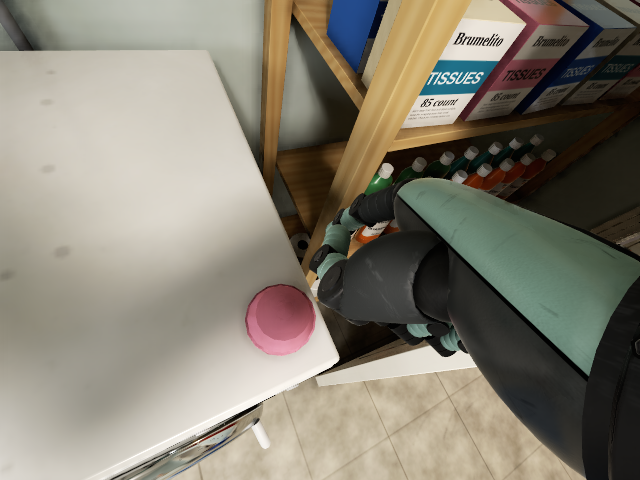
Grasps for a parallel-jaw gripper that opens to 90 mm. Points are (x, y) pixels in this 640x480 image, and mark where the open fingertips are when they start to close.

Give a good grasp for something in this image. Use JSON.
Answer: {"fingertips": [[237, 302], [322, 337]]}

